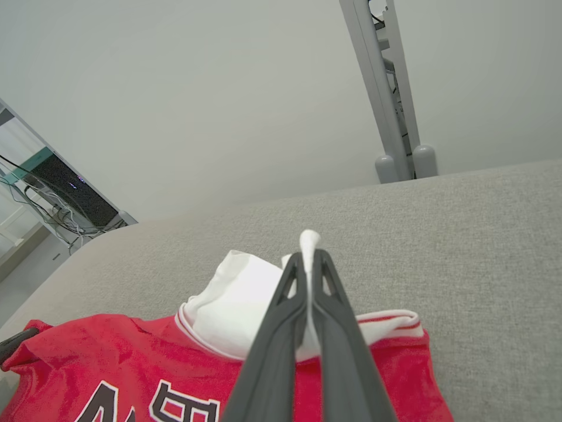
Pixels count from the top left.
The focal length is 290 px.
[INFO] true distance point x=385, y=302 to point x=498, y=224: 0.111 m
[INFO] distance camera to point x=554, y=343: 0.133 m
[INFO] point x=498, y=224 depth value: 0.213 m
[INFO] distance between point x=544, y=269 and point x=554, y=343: 0.053 m
